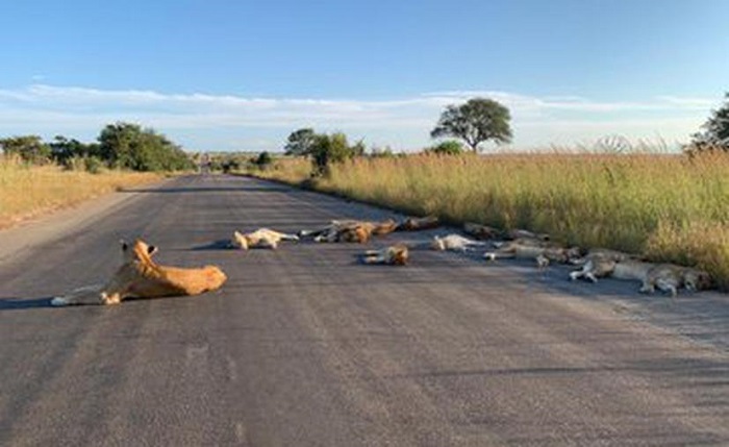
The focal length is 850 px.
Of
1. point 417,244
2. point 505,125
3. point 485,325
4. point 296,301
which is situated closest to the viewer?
point 485,325

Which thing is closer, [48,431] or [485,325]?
[48,431]

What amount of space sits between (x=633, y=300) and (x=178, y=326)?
4.48 meters

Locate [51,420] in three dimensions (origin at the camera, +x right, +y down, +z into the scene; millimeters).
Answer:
(-1843, 1159, 4992)

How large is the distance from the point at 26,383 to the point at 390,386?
2.48m

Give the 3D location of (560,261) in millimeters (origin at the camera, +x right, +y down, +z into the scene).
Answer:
(2653, 507, 11453)

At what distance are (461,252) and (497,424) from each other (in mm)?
8116

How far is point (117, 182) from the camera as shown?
182 ft

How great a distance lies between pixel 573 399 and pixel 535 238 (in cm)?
886

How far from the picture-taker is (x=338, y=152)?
5328cm

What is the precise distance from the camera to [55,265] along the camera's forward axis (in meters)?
12.2

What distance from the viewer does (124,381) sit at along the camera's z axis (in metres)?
5.78

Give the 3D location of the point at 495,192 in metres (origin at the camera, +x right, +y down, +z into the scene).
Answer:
(3.12, -0.75, 20.22)

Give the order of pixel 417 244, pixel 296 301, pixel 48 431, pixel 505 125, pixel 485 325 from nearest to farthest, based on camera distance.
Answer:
pixel 48 431, pixel 485 325, pixel 296 301, pixel 417 244, pixel 505 125

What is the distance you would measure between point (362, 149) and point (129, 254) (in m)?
44.6

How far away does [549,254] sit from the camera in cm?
1166

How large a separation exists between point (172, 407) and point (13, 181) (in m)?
30.1

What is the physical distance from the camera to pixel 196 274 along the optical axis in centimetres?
929

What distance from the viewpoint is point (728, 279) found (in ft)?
29.6

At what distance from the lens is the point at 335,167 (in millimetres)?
44281

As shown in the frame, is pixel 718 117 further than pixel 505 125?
No

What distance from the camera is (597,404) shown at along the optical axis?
16.6ft

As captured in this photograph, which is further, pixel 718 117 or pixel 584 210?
pixel 718 117
